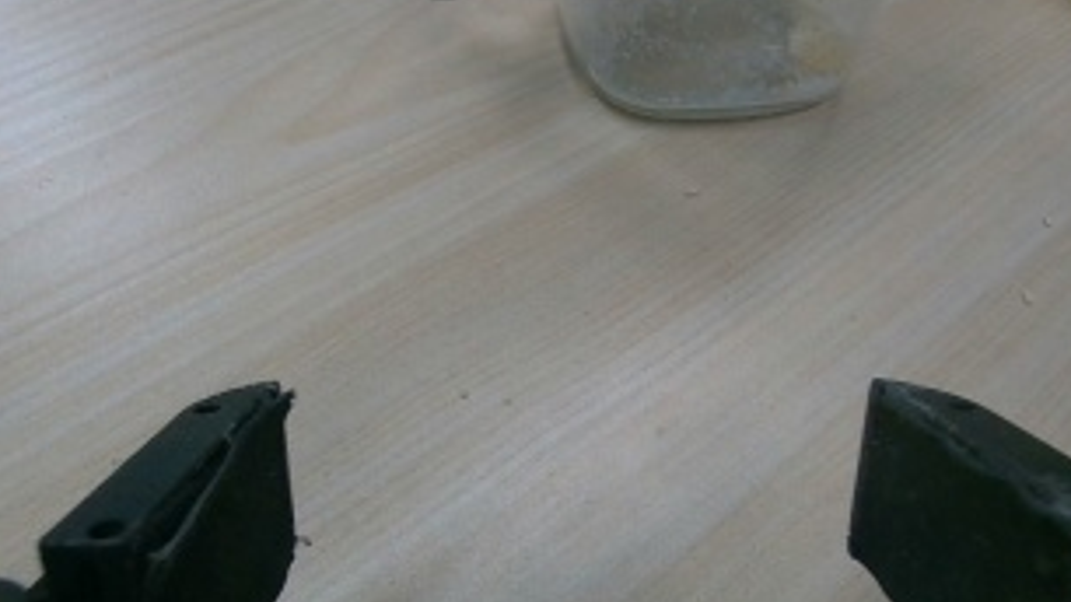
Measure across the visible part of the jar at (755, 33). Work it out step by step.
Real span ≈ 8.5 cm
Endpoints: (565, 33), (859, 33)
Apparent span = 859 − 565 = 294 px
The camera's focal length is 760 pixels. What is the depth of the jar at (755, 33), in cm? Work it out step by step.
Depth = focal length × real span ÷ apparent span = 760 × 8.5 ÷ 294 = 22.0 cm
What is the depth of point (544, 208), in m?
0.175
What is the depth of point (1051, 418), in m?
0.148
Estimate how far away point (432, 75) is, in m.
0.200
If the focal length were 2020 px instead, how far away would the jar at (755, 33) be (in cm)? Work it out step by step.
Depth = focal length × real span ÷ apparent span = 2020 × 8.5 ÷ 294 = 58.4 cm
